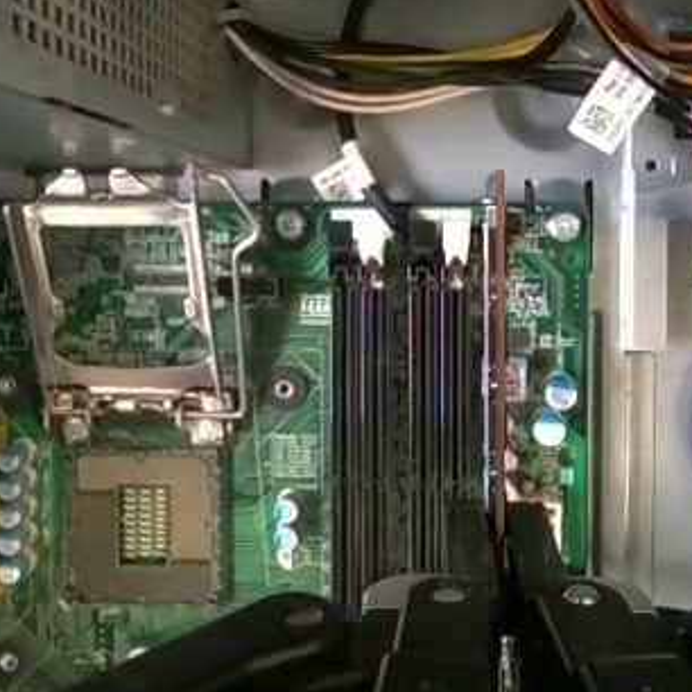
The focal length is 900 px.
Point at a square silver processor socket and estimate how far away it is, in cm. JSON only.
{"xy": [143, 525], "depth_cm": 23.8}
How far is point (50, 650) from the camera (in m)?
0.241
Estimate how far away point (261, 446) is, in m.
0.238
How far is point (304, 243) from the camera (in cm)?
23.7
